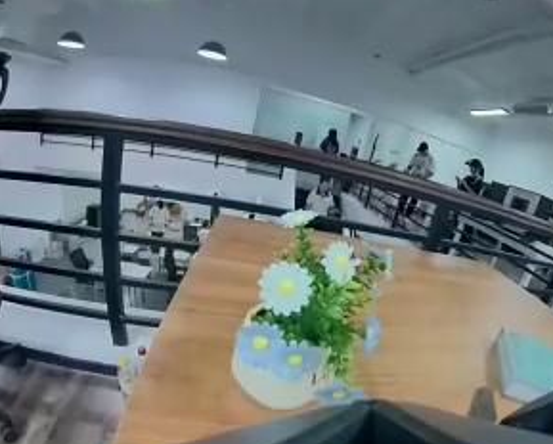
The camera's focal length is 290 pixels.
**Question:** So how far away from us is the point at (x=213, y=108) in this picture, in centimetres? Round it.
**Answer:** 545 cm

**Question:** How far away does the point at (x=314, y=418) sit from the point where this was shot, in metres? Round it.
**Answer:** 0.09 m

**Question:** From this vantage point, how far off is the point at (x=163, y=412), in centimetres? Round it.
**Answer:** 24 cm

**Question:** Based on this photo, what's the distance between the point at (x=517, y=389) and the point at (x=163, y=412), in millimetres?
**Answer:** 433 mm

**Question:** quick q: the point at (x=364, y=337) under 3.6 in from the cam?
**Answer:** Nope

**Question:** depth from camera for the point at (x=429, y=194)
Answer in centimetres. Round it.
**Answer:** 98 cm

